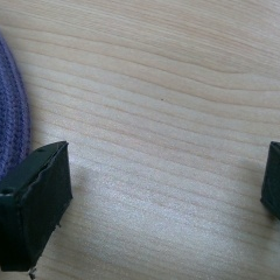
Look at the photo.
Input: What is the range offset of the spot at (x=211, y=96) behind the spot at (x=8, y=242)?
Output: 5.8 cm
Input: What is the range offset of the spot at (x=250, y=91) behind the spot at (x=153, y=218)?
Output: 2.3 cm
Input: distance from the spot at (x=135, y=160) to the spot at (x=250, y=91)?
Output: 6.5 cm
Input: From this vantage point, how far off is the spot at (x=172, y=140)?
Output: 11.2 cm
